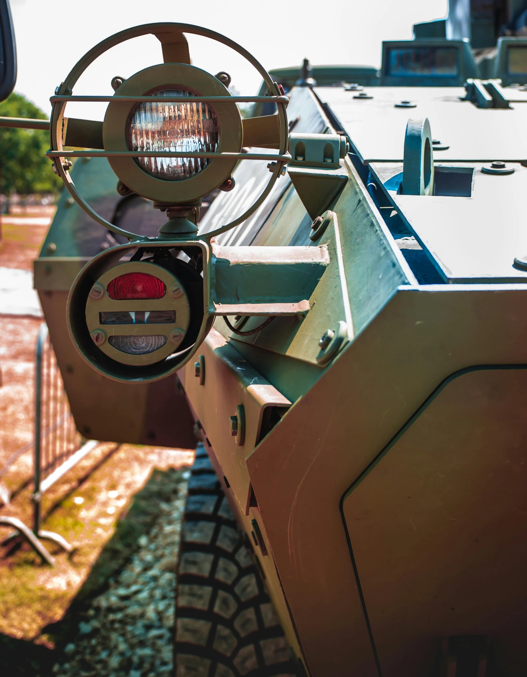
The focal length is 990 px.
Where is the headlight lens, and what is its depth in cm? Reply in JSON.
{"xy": [173, 135], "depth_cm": 146.7}
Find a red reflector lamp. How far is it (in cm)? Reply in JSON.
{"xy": [136, 287], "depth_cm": 147.7}
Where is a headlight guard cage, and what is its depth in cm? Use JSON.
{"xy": [137, 32], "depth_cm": 146.4}
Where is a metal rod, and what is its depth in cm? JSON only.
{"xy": [158, 154], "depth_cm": 143.0}
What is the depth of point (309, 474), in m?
1.375
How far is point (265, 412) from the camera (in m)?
1.387
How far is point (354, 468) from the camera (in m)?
1.372
